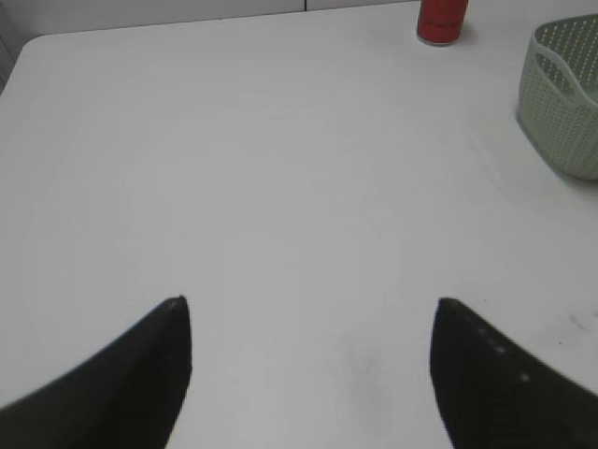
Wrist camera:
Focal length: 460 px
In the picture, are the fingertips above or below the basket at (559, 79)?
below
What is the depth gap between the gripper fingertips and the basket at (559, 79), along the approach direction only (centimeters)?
34.1
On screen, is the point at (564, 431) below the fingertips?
yes
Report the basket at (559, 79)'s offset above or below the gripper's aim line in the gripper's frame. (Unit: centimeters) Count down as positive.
-3.1
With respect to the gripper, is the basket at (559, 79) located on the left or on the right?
right
